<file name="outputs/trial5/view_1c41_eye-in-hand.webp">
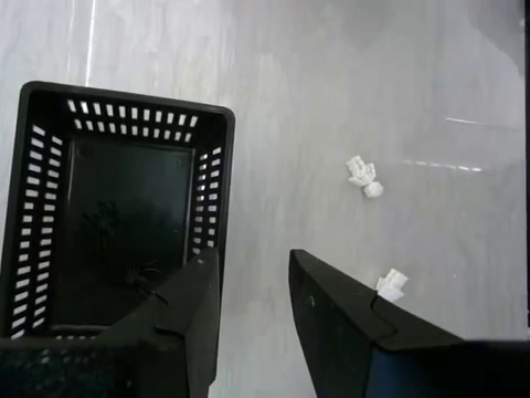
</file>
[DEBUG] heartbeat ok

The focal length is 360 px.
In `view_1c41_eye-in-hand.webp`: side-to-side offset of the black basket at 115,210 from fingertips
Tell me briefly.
Around 8.1 cm to the left.

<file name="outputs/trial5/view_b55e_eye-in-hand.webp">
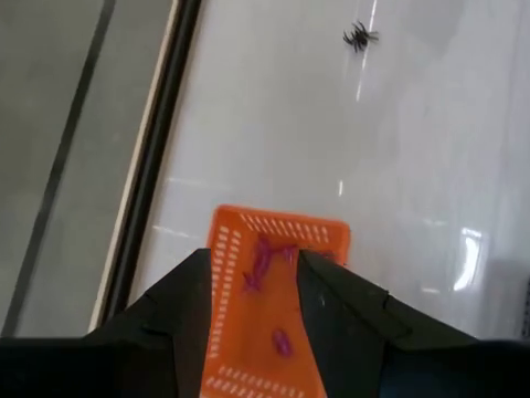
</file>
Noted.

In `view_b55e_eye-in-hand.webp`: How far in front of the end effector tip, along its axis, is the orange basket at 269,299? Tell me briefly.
Approximately 18.4 cm.

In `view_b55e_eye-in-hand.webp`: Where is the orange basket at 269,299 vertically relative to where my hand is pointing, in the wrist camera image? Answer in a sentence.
I'd say 14.0 cm down.

